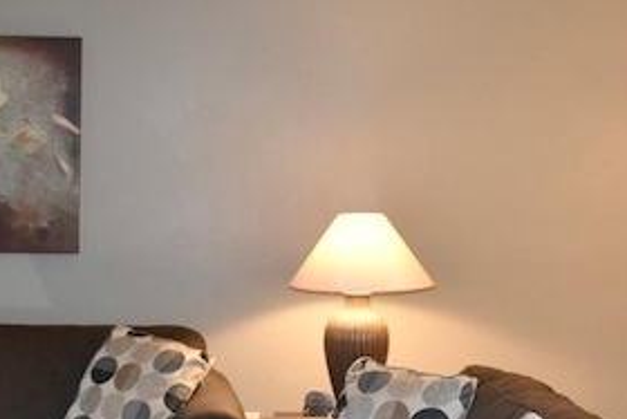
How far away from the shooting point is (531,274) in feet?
15.9

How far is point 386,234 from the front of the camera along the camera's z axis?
4.33 m

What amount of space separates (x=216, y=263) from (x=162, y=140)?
566 mm

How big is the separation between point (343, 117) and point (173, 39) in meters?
0.79

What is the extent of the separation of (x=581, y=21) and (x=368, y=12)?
94 cm

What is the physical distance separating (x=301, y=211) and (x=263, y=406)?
85cm

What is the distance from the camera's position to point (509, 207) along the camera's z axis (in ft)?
15.9

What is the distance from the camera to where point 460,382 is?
327 centimetres

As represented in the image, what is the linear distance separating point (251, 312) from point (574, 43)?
1827mm

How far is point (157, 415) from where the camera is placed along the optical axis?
391 centimetres

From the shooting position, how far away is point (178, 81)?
4.74 meters

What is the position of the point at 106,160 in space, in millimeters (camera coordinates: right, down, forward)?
(-868, -205, 4725)

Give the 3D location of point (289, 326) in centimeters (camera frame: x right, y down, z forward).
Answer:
(-10, 50, 477)

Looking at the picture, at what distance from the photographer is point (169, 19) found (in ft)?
15.6

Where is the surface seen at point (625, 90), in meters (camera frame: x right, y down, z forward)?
(1.38, -0.52, 4.89)

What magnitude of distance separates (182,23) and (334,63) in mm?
662

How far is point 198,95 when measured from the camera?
15.6 feet

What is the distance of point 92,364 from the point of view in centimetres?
420
